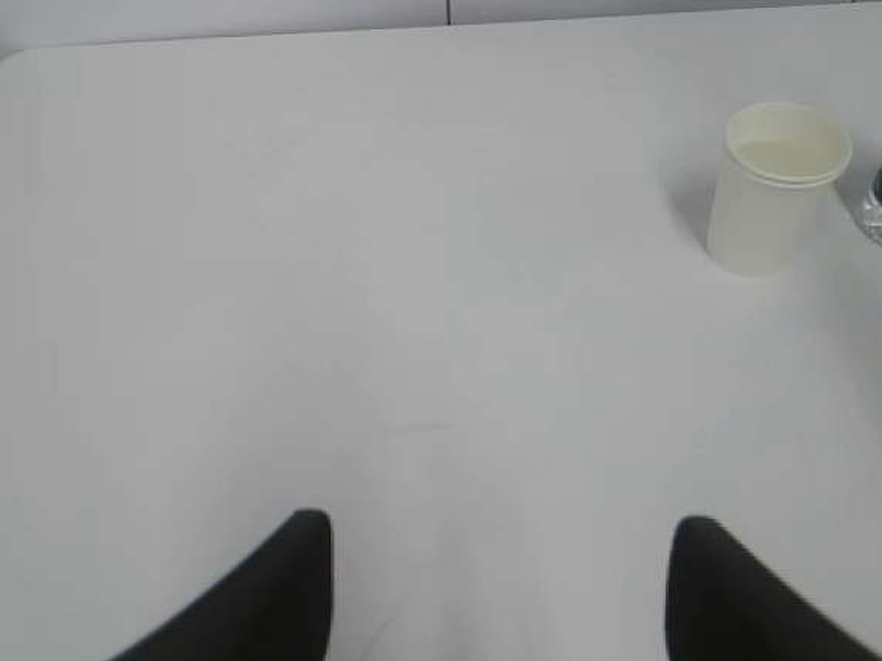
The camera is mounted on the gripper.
Input: How wide is the cup, so I know how far to open the claw in inches?
Output: Roughly 2.4 inches
